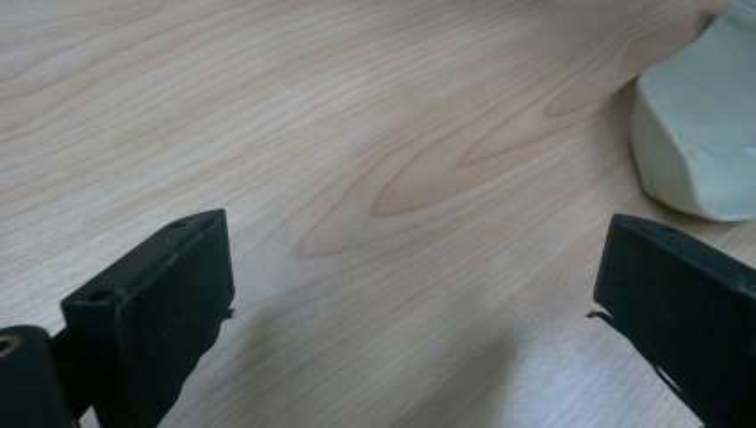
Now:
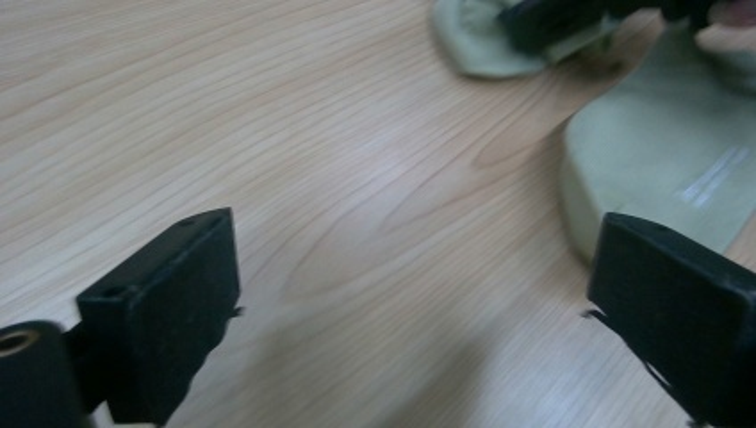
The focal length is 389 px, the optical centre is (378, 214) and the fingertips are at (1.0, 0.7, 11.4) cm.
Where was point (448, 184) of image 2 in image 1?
[521, 128]
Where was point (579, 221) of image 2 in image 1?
[651, 166]
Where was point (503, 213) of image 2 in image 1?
[575, 156]
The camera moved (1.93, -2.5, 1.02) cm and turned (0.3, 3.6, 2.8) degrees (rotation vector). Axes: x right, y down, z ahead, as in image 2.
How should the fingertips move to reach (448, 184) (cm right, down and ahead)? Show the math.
Match in image 1: (521, 128)
Lens distortion: small
Corrected for the turn = (521, 128) rotated by (-0.3, -3.6, -2.8) degrees = (490, 126)
Parallax in y = 126 - 184 = -58 px
Pixels from centre = 126 - 214 = -88 px
Depth = (focal length * move down - pixels from centre * move ahead) / parallax = (389 * (-2.5) - (-88) * 1.02) / (-58) = (-972.5 - (-89.76)) / (-58) = -882.74 / (-58) = 15.2 cm
Right of the camera = (x - centre x) * depth / focal length = (448 - 378) * 15.2 / 389 = 2.7 cm
Down from the camera = (y - centre y) * depth / focal length = (184 - 214) * 15.2 / 389 = -1.2 cm
From the fingertips = (right, down, depth) - fingertips = (2.7, -1.2, 15.2) - (1.0, 0.7, 11.4) = (1.7, -1.9, 3.8) cm
Between the fingers? no
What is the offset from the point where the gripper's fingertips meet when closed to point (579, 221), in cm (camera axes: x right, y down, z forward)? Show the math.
Match in image 1: (651, 166)
Lens distortion: small
Corrected for the turn = (651, 166) rotated by (-0.3, -3.6, -2.8) degrees = (613, 158)
Parallax in y = 158 - 221 = -63 px
Pixels from centre = 158 - 214 = -56 px
Depth = (focal length * move down - pixels from centre * move ahead) / parallax = (389 * (-2.5) - (-56) * 1.02) / (-63) = (-972.5 - (-57.12)) / (-63) = -915.38 / (-63) = 14.5 cm
Right of the camera = (x - centre x) * depth / focal length = (579 - 378) * 14.5 / 389 = 7.5 cm
Down from the camera = (y - centre y) * depth / focal length = (221 - 214) * 14.5 / 389 = 0.3 cm
From the fingertips = (right, down, depth) - fingertips = (7.5, 0.3, 14.5) - (1.0, 0.7, 11.4) = (6.5, -0.4, 3.1) cm
Between the fingers? no
